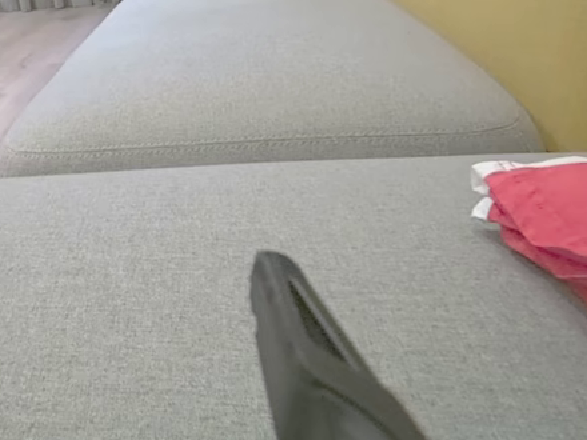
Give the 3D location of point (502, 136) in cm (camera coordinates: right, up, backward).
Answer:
(18.9, 7.9, -69.2)

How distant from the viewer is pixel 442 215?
1.319 feet

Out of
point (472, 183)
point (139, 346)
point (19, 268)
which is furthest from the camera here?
point (472, 183)

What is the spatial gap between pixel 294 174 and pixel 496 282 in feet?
0.557

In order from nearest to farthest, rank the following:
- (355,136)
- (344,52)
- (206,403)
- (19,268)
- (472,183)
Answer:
(206,403) < (19,268) < (472,183) < (355,136) < (344,52)

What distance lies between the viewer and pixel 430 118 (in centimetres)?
67.9

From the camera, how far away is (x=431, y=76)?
0.756m

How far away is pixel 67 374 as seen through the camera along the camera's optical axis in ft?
0.845

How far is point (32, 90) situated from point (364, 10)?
1375 mm

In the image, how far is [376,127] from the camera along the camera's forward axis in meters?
0.665

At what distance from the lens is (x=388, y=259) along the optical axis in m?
0.351

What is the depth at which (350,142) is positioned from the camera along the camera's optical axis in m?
0.657

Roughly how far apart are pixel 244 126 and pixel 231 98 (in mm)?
52

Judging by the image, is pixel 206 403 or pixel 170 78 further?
pixel 170 78

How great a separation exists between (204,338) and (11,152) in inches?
18.03

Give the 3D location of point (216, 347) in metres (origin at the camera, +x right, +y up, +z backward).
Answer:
(-0.032, -0.054, -0.280)

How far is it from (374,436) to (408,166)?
0.421 m

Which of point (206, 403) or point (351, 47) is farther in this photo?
point (351, 47)

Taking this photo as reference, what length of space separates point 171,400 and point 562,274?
178mm

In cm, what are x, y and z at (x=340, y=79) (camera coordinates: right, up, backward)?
(4.6, 14.7, -72.3)

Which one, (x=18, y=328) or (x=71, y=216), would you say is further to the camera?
(x=71, y=216)

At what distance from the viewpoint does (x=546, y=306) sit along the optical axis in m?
0.323

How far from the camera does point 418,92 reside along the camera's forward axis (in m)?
0.711
